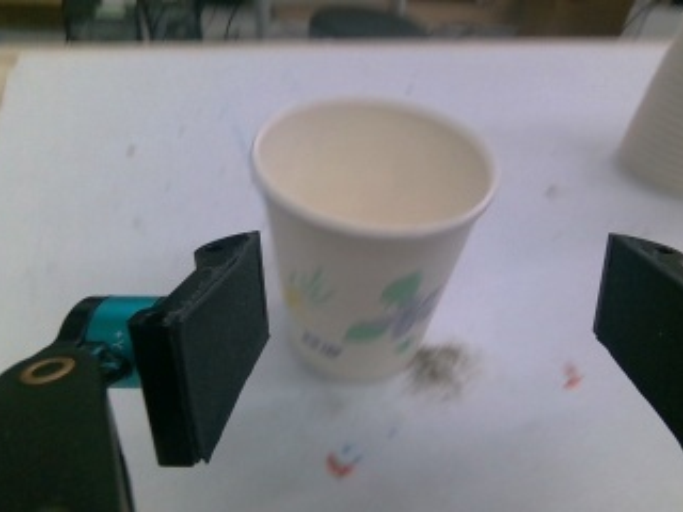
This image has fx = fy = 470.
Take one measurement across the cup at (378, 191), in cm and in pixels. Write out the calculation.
Actual span ≈ 9.3 cm
Edges: (359, 102), (414, 356)
Apparent span = √((414 − 359)² + (356 − 102)²) = 260 px
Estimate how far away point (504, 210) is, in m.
0.27
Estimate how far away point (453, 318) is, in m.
0.20
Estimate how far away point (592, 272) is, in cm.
23.7
